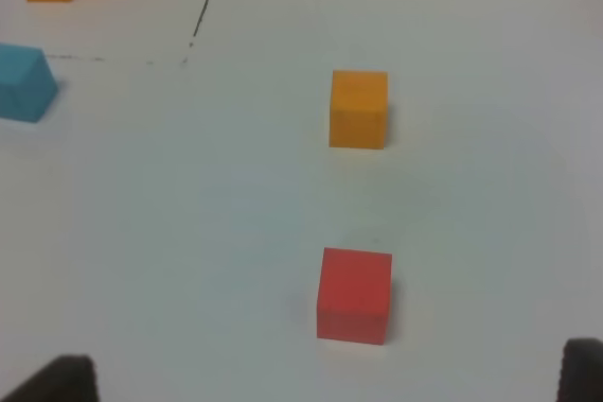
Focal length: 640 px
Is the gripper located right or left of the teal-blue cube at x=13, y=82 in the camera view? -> Right
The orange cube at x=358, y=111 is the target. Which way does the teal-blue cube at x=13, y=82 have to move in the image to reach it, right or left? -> Right
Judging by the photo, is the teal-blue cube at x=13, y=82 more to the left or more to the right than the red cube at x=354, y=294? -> Left
